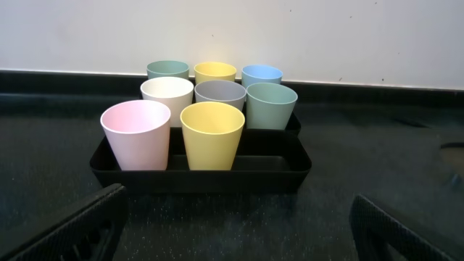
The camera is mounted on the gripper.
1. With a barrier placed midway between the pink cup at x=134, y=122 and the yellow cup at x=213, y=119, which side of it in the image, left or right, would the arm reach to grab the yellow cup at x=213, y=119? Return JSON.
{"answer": "right"}
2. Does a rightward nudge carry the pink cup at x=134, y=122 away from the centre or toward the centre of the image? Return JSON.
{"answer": "toward the centre"}
